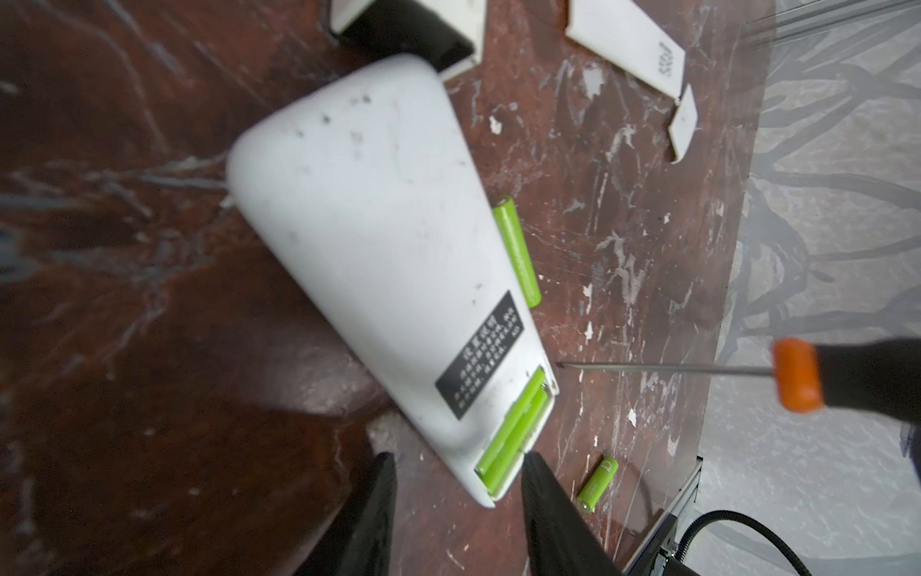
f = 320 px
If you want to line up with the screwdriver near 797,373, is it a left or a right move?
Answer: right
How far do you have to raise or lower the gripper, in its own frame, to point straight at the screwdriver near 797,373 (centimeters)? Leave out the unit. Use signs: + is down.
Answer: -2.9
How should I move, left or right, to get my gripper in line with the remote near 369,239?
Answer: left
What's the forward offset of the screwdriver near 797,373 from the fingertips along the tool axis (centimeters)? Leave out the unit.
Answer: 0.6
